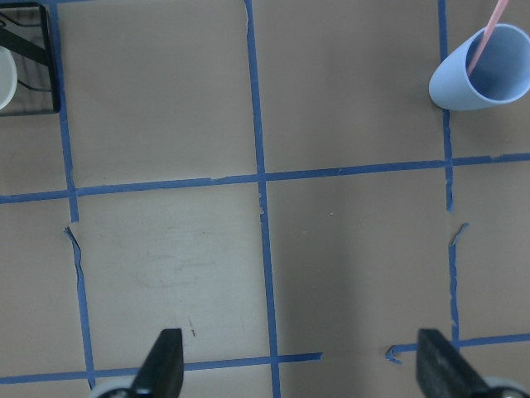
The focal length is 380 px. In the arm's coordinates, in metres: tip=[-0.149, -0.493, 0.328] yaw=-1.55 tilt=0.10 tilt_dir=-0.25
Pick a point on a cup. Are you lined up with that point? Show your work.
Cup: pixel (8, 68)
Where the gripper would land: (272, 241)
Error right in the image ≈ -0.280 m
Error up in the image ≈ 0.201 m
Image right, in the arm's axes = (cos(yaw), sin(yaw)) = (cos(-1.55), sin(-1.55)) = (0.021, -1.000)
Image up, in the arm's axes = (-sin(yaw), cos(yaw)) = (1.000, 0.021)
Move = error right × image right + error up × image up = -0.280 × (0.021, -1.000) + 0.201 × (1.000, 0.021) = (0.195, 0.284) m
Target = tip + move = (-0.149, -0.493) + (0.195, 0.284) = (0.046, -0.209) m
Distance to move = √(0.195² + 0.284²) = 0.345 m
Lined up (within 0.02 m)? 0.345 ≥ 0.02, so no
